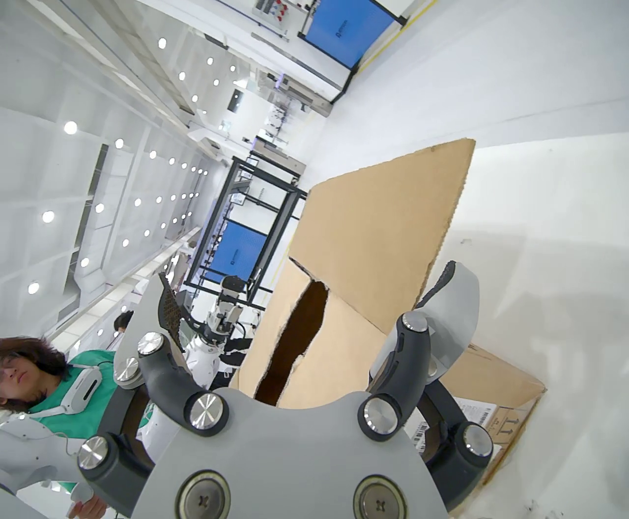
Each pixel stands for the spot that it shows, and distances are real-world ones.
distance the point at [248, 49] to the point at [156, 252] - 15.5 ft
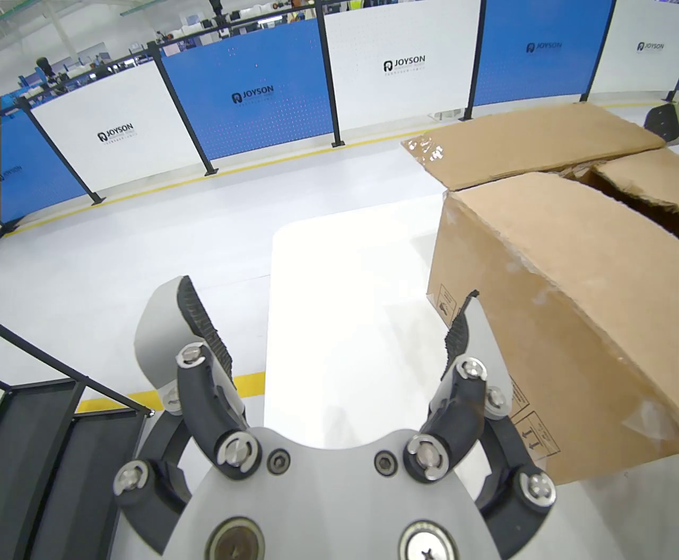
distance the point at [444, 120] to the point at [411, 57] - 2.4 ft
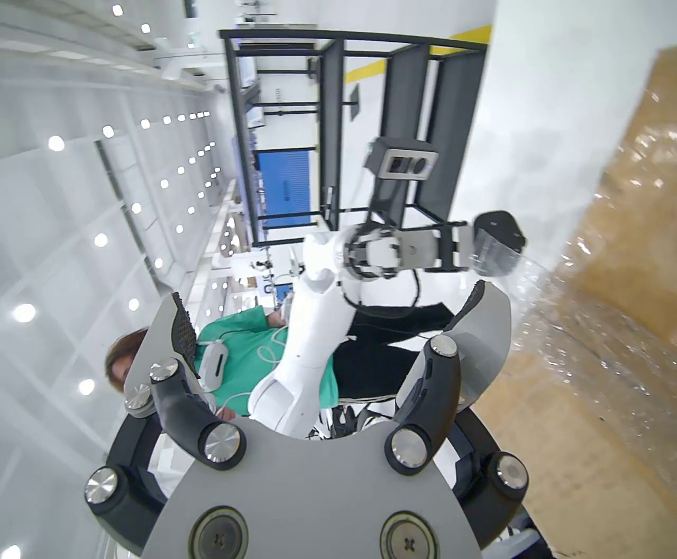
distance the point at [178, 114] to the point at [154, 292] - 12.5 ft
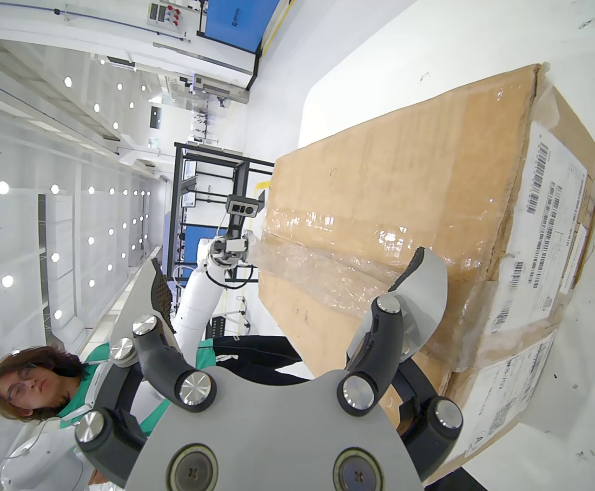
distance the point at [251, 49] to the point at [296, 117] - 8.4 ft
